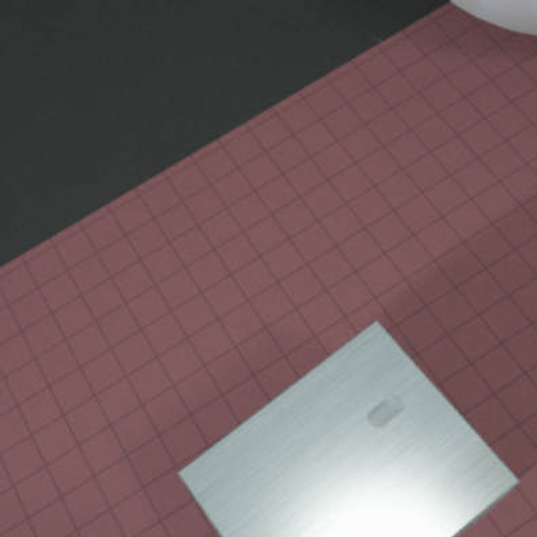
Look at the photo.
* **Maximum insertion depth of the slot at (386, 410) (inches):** 0.2 in
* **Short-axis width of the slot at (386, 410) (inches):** 0.2 in
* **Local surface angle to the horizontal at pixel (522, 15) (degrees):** 66 deg
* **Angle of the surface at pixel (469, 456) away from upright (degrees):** 90 deg
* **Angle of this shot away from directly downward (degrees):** 27 deg
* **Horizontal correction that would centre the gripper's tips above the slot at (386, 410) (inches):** 2.3 in
